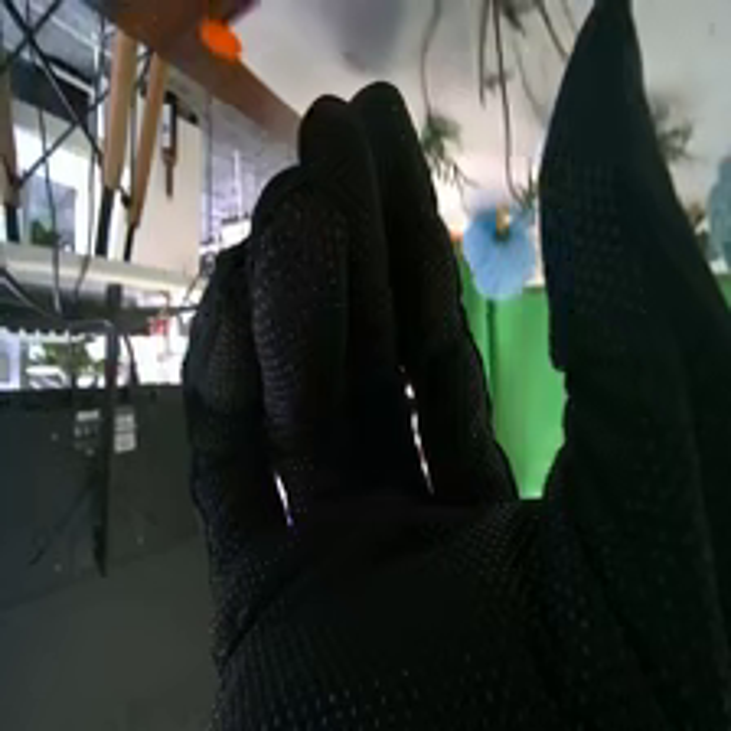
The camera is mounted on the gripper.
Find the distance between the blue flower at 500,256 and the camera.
~9.1 inches
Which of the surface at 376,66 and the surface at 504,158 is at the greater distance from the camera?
the surface at 504,158
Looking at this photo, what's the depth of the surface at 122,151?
~22.2 inches
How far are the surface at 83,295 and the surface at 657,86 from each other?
~22.1 inches
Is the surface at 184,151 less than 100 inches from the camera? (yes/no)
yes
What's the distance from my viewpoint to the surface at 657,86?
~5.5 inches
